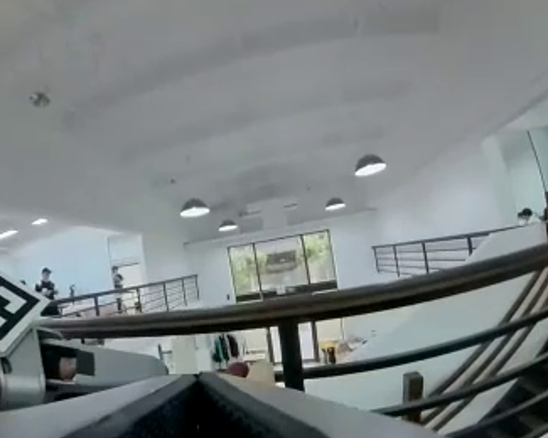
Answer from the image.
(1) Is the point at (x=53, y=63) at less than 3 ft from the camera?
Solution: No
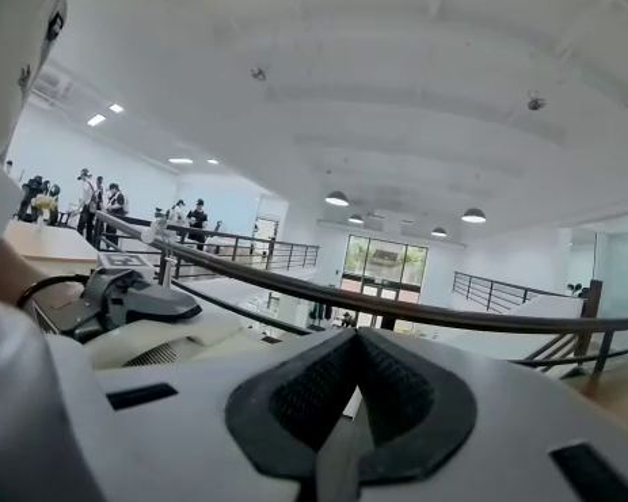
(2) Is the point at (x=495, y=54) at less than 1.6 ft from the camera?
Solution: No
